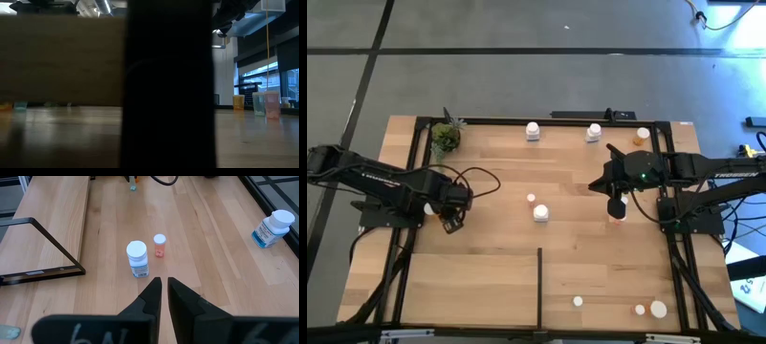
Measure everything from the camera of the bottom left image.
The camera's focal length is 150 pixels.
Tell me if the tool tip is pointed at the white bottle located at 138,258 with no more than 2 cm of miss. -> No.
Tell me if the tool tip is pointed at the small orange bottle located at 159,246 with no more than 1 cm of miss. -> No.
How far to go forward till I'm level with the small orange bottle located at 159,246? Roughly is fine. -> 9 in.
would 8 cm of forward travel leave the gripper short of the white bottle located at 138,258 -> Yes.
